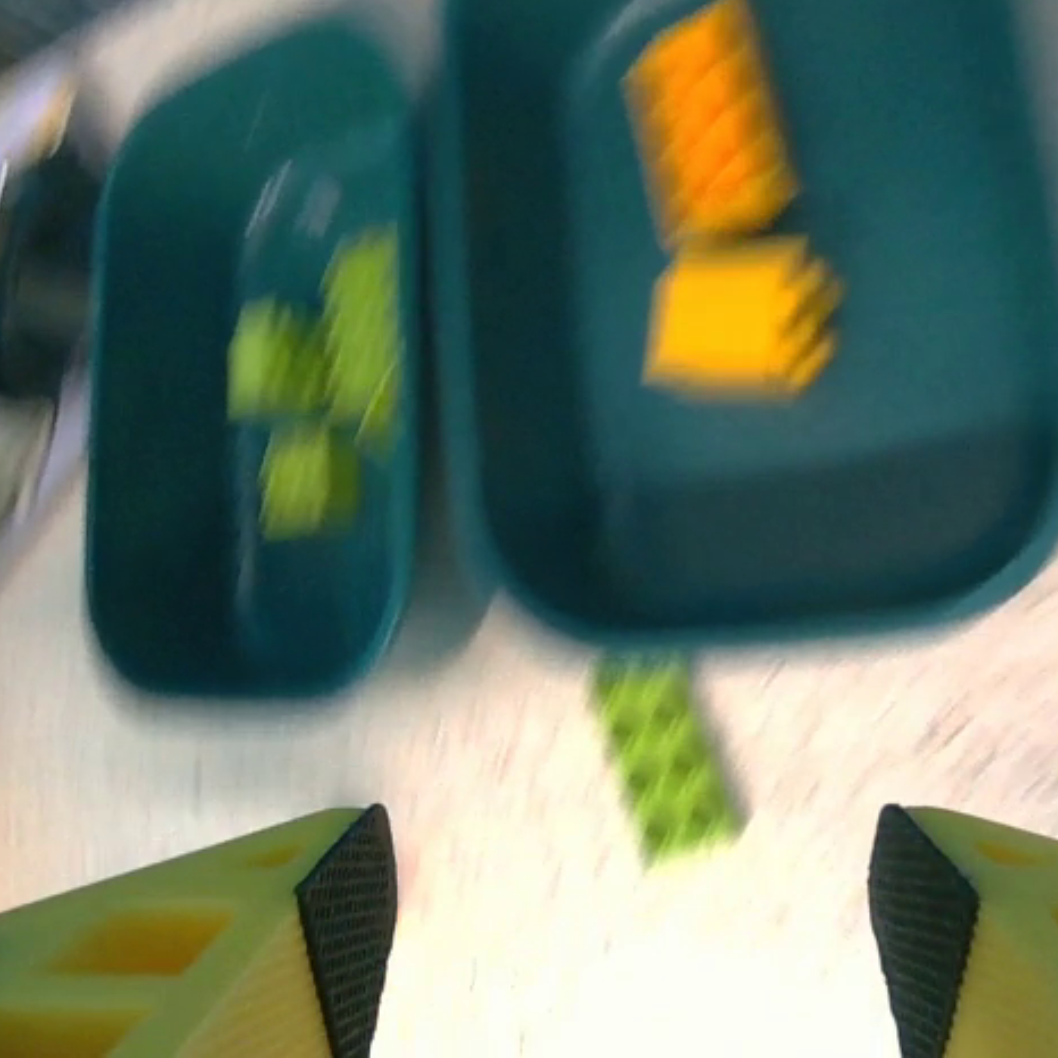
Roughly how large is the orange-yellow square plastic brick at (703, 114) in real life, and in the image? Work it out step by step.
Physical size ≈ 7.0 cm
Opposite edges: (680, 23), (733, 231)
Size in the image = √((733 − 680)² + (231 − 23)²) = 215 px
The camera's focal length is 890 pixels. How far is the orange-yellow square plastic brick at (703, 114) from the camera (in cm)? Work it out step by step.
Depth = focal length × physical size ÷ size in the image = 890 × 7.0 ÷ 215 = 29.0 cm
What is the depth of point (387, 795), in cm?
34.1
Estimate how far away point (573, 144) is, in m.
0.317
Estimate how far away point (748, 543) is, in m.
0.277
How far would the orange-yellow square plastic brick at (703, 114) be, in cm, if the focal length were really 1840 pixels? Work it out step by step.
Depth = focal length × physical size ÷ size in the image = 1840 × 7.0 ÷ 215 = 59.9 cm
